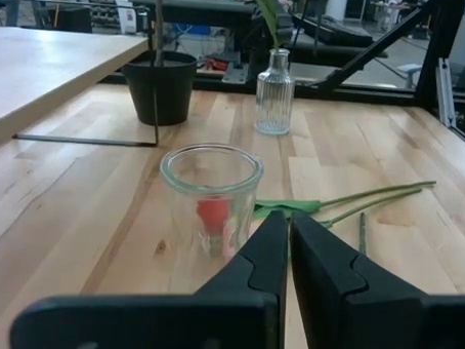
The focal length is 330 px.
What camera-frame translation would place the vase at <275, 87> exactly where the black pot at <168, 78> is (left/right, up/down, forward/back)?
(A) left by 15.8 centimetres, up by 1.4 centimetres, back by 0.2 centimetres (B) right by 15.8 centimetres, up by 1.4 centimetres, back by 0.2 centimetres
A
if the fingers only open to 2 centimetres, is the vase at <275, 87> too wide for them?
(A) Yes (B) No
A
